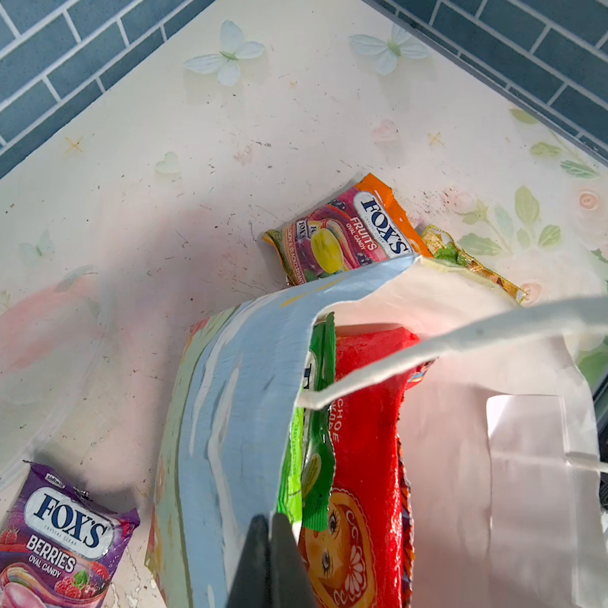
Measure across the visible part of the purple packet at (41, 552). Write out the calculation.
True size ~ 12.1 cm
Opposite edges: (0, 533), (108, 585)
Size in the image = sqrt((108 - 0)**2 + (585 - 533)**2) = 120 px
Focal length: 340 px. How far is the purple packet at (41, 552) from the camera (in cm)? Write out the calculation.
Distance = focal length * true size / size in the image = 340 * 12.1 / 120 = 34.3 cm
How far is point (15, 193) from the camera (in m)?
0.44
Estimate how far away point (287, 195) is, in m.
0.44
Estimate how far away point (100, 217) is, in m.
0.43
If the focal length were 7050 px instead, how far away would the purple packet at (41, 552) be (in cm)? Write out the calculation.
Distance = focal length * true size / size in the image = 7050 * 12.1 / 120 = 710.9 cm
